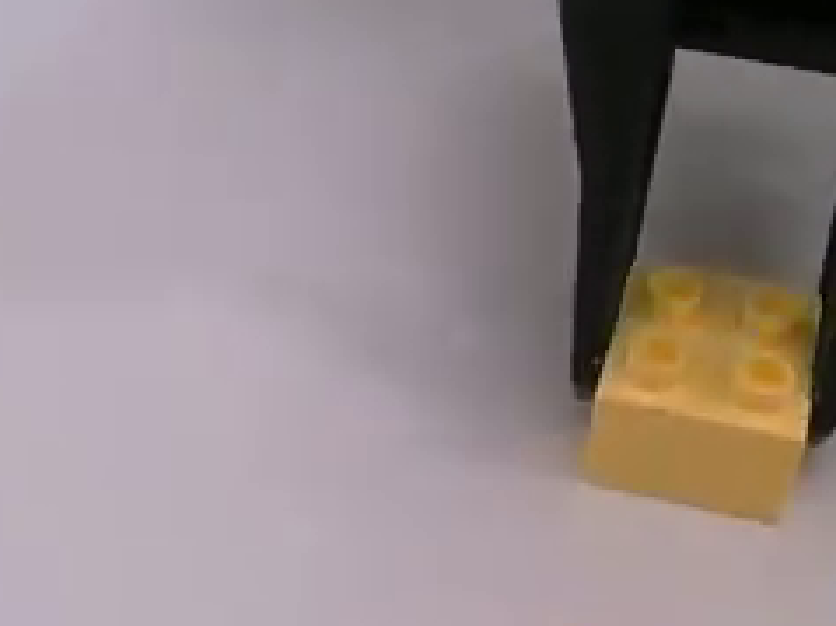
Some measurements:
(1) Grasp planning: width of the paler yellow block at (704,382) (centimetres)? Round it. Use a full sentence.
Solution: For the paler yellow block at (704,382), the width is 3 centimetres.
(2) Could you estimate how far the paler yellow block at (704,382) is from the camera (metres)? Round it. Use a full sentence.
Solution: The distance from the camera to the paler yellow block at (704,382) is 0.21 metres.
